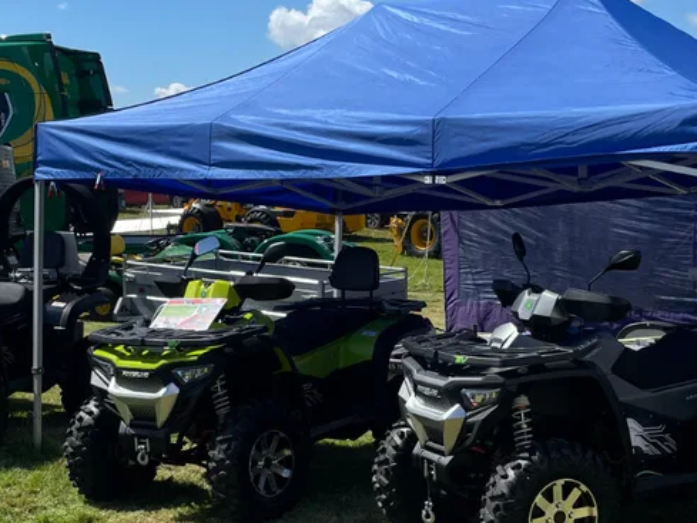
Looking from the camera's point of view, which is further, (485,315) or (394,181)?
(485,315)

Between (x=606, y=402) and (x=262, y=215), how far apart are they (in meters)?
17.3

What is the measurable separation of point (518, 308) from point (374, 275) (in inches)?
63.3

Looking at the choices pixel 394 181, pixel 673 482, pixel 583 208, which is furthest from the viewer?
pixel 583 208

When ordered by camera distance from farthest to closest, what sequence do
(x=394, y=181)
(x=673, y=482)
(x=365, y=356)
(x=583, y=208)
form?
(x=583, y=208) > (x=394, y=181) > (x=365, y=356) > (x=673, y=482)

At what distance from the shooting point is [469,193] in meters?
8.87

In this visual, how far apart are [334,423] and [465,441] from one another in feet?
5.31

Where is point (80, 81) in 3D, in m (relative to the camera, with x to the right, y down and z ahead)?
(-3.80, -2.54, 16.87)

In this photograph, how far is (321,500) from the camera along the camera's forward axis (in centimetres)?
633

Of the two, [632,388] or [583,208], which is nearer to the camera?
[632,388]

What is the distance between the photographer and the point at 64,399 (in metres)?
8.64

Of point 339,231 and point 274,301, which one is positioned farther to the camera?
point 339,231

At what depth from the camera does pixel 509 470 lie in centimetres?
477

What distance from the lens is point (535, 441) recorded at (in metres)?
4.97

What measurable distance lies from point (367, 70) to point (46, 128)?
2063mm

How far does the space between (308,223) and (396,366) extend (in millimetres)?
19460

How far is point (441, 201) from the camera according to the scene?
913 cm

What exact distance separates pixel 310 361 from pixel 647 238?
169 inches

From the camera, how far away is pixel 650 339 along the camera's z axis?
570 centimetres

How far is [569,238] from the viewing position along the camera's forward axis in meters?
10.3

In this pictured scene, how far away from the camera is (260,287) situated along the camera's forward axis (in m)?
6.33

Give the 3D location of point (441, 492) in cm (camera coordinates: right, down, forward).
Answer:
(43, 108, 535)

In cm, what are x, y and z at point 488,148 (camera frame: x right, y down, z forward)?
(67, -53, 554)
